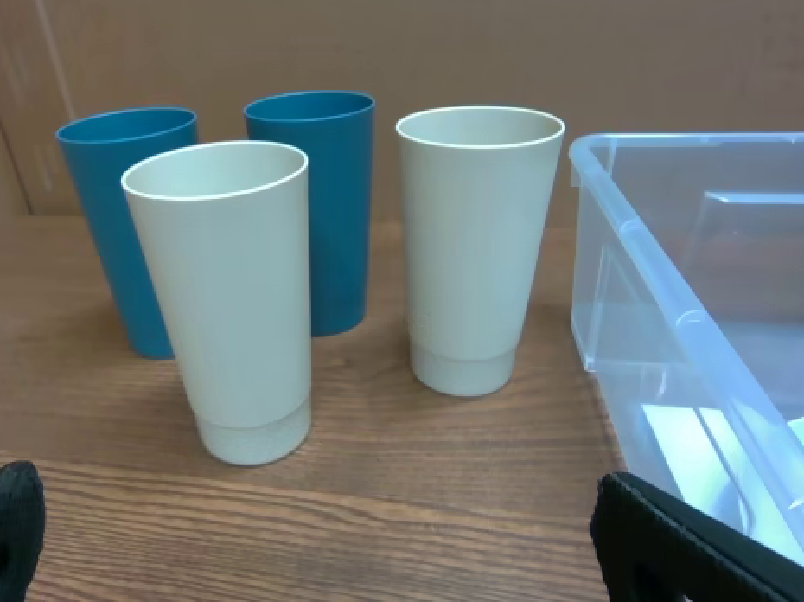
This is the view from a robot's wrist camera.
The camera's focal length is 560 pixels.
[request] Current distance from fingertips to the blue cup at (x=308, y=132), in m?
[reply] 0.286
[request] What side-to-side motion aligns the claw with the container at (x=723, y=293), in m? Use signs: + is left.
[reply] -0.290
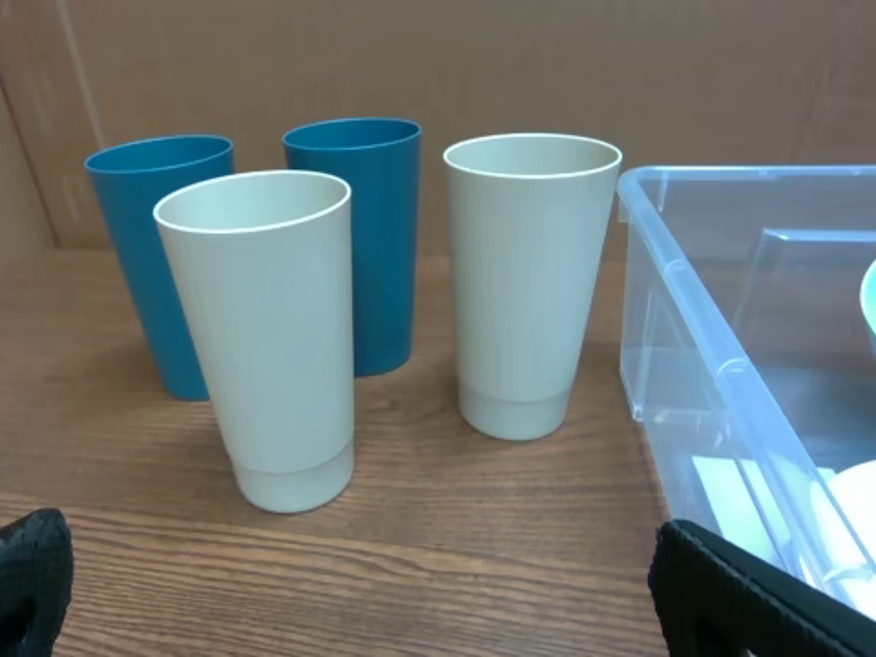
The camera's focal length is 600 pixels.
[request] Current distance from fingertips to the container at (x=749, y=276), in m?
[reply] 0.395
